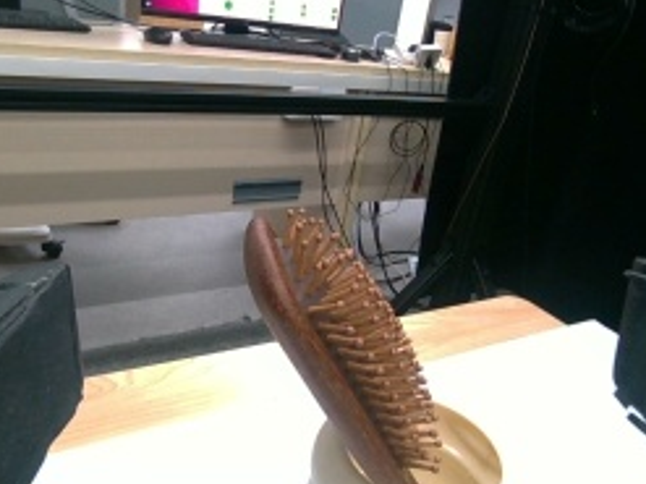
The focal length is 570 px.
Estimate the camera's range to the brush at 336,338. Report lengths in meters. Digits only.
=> 0.198
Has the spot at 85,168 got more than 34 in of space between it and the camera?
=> yes
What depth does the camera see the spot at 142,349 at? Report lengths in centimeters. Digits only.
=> 144.6
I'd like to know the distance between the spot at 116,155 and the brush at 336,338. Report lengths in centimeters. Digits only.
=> 127.2
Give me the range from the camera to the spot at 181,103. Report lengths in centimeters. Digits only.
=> 102.9
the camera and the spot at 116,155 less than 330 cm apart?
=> yes
